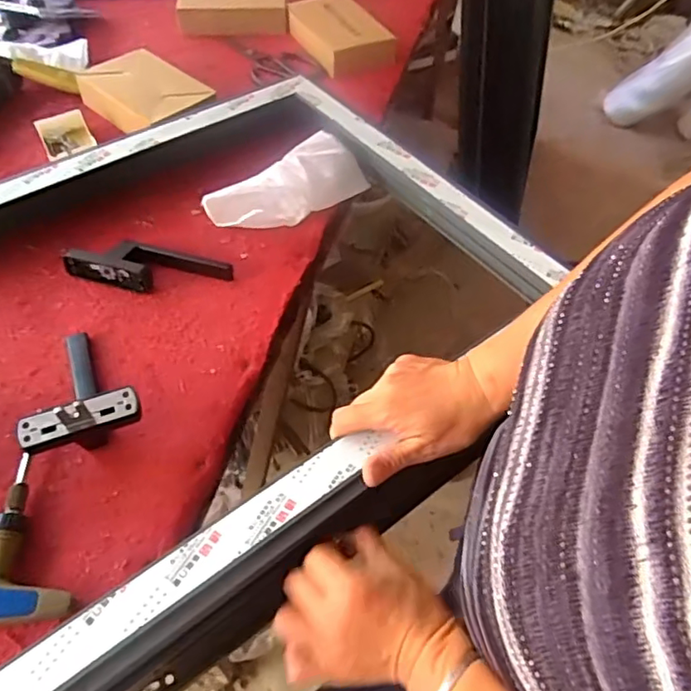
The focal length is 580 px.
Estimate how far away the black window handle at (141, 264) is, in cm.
64.7
